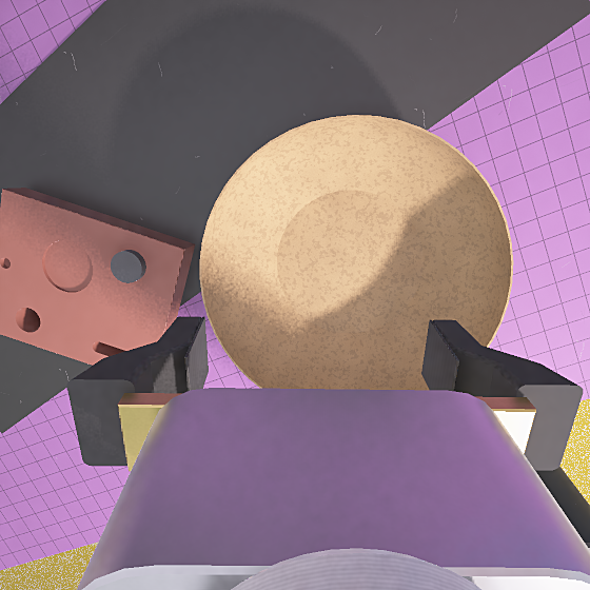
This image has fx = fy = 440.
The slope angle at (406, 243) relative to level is 0°.
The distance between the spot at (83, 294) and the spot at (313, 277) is 8in.
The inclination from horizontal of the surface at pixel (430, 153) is 61°.
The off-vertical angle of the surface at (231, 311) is 33°.
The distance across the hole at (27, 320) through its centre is 1in.
